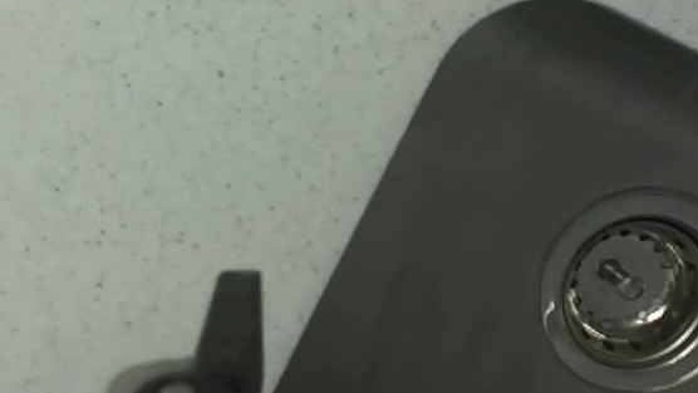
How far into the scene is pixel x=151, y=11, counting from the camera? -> Roughly 297 millimeters
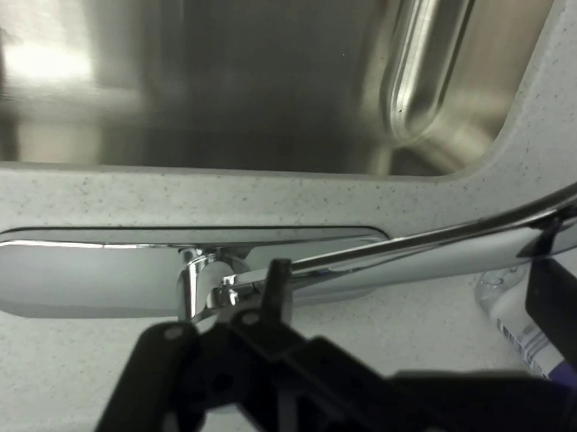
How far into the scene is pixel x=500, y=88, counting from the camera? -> Roughly 310 millimeters
